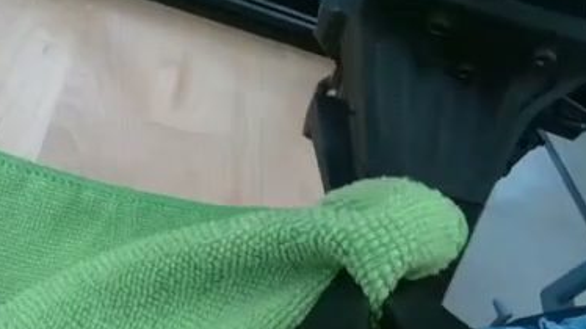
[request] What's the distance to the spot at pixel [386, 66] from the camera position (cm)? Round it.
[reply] 12 centimeters.
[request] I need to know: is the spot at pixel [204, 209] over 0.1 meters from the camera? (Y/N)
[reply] Y.
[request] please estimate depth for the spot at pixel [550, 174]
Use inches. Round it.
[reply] 85 inches.
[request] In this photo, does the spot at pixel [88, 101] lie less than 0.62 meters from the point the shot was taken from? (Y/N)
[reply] Y.
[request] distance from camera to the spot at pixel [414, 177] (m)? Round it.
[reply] 0.12 meters.
